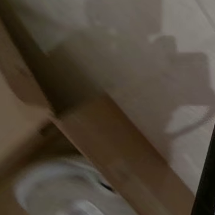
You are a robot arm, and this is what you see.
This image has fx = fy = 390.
> How far into the scene is the box wall seen at (115, 141), counting from the camera, in cm?
Depth: 42.7 cm.
> Find the distance between point (196, 39) and the camera. Give it in cm.
Approximately 43.4 cm.
> what is distance of point (193, 82) to the camera
Give it in cm.
Depth: 44.3 cm.
> Would you say point (66, 59) sits under 100 cm away from the camera? Yes or no?
Yes
> Range to point (76, 60), in cm?
The depth is 48.5 cm.
> Which is closer: point (212, 45), point (38, 46)?
Point (212, 45), I think.
> What distance separates point (172, 17) from the camera, in cm?
Roughly 44.0 cm.
